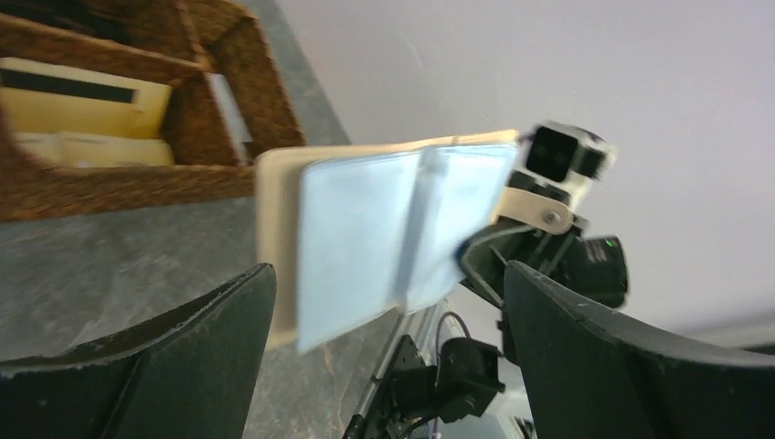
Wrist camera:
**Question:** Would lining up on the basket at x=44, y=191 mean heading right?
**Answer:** no

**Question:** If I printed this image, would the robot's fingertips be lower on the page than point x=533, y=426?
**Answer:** no

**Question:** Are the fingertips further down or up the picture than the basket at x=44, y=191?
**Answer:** down

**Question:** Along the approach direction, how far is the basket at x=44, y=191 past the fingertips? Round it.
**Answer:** 3 in

